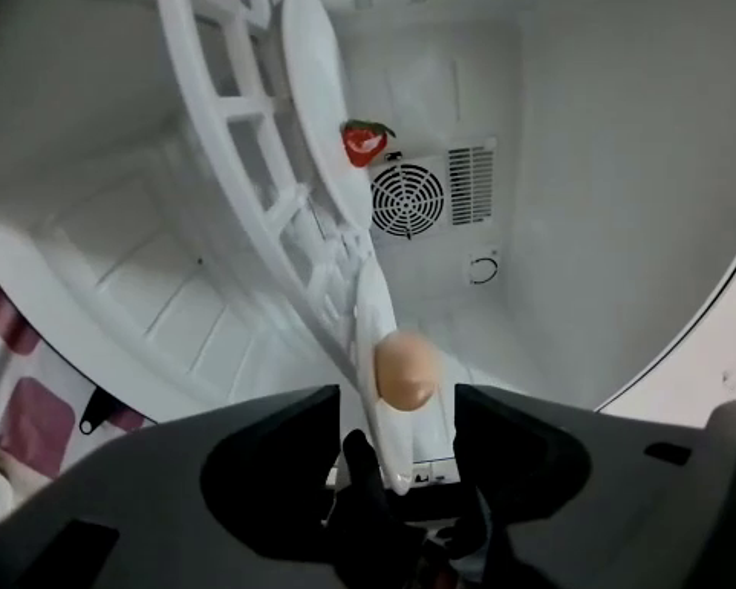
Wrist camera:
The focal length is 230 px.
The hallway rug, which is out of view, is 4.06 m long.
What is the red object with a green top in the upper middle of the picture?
It is a strawberry.

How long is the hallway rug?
The hallway rug is 4.06 m long.

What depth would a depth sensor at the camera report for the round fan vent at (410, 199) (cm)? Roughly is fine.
Approximately 21 cm

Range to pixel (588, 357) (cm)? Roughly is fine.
Approximately 15 cm

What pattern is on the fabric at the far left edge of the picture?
Dark pink rounded squares on white

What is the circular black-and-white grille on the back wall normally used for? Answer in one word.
Ventilation

